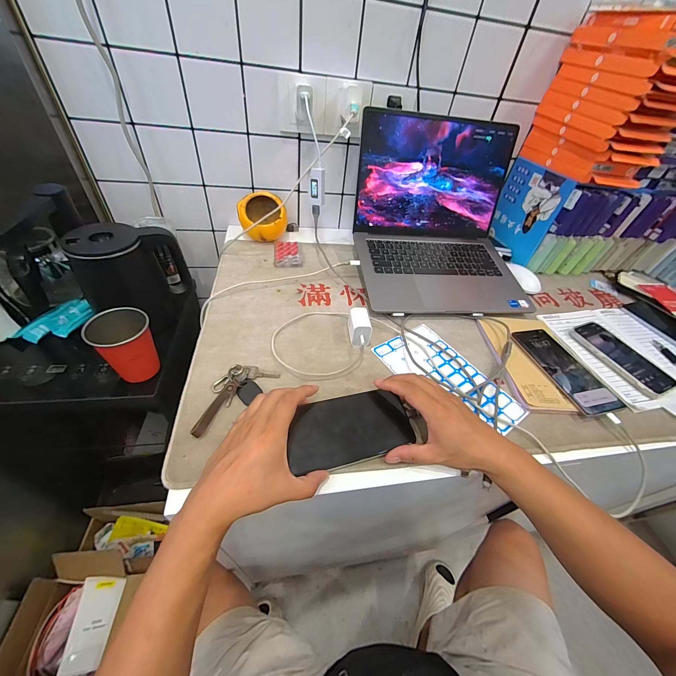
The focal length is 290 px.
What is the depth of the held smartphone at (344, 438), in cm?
33.7
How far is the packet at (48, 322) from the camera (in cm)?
52.5
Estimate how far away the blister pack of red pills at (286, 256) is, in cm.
60.3
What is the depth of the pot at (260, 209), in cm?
61.6
